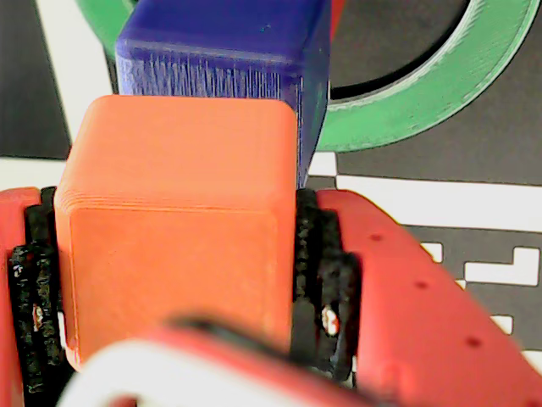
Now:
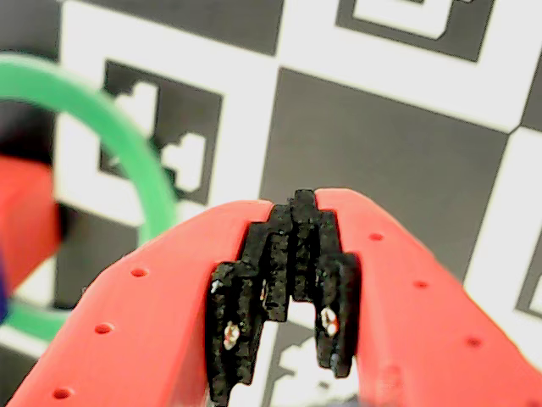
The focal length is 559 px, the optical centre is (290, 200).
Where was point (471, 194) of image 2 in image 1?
out of view
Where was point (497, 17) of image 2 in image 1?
out of view
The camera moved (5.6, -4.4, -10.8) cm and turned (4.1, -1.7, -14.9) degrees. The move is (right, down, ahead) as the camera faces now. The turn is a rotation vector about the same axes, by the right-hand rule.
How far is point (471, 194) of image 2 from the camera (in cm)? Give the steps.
Same point in image 1: out of view, so can't triangulate
Depth ≈ 16.1 cm
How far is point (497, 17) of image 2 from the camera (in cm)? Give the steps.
Same point in image 1: out of view, so can't triangulate
Depth ≈ 14.2 cm
